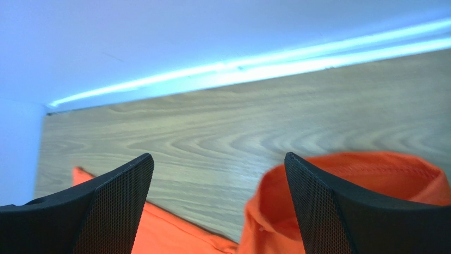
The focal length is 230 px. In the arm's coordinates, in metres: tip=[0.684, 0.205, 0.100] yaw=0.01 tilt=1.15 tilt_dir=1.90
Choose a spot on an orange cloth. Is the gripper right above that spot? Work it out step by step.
Orange cloth: at (395, 174)
Spot straight below the gripper: (270, 162)
Error right in the image ≈ 0.093 m
Error up in the image ≈ -0.011 m
Image right, in the arm's axes = (cos(yaw), sin(yaw)) = (cos(0.01), sin(0.01)) = (1.000, 0.010)
Image up, in the arm's axes = (-sin(yaw), cos(yaw)) = (-0.010, 1.000)
Move = error right · image right + error up · image up = 0.093 · (1.000, 0.010) + (-0.011) · (-0.010, 1.000) = (0.093, -0.010) m
Goal = tip + move = (0.684, 0.205) + (0.093, -0.010) = (0.777, 0.195) m
Length of the move = √(0.093² + (-0.010)²) = 0.094 m
Lined up (within 0.02 m)? 0.094 ≥ 0.02, so no
